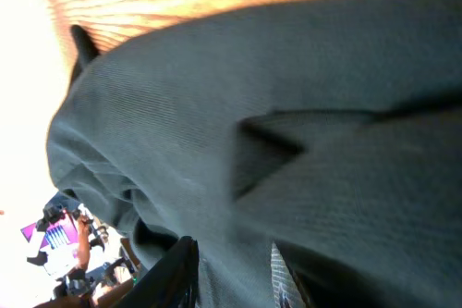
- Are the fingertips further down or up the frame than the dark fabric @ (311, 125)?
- down
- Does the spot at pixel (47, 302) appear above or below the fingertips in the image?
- below
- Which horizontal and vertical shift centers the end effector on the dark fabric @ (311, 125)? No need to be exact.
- right 2 cm, then up 4 cm
